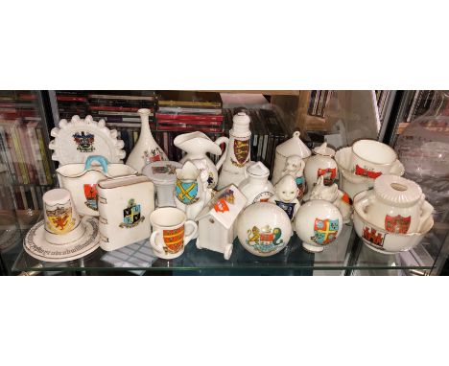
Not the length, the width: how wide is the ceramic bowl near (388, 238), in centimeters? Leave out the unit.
6.2
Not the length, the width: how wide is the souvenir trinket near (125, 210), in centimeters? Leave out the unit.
4.8
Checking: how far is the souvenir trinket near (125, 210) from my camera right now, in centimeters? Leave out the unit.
62.1
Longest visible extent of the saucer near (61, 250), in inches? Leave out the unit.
2.8
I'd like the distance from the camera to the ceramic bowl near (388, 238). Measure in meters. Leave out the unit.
0.615
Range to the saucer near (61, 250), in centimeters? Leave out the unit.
62.5
